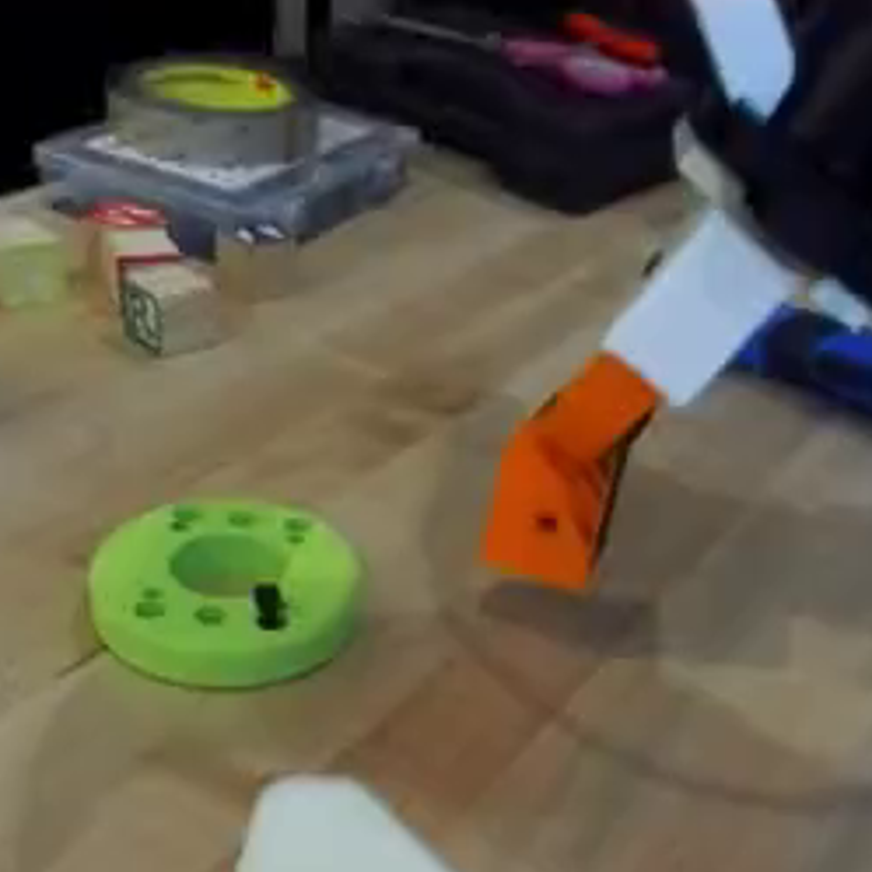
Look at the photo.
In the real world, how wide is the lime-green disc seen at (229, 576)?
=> 86 mm
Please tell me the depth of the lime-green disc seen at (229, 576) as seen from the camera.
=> 453 mm
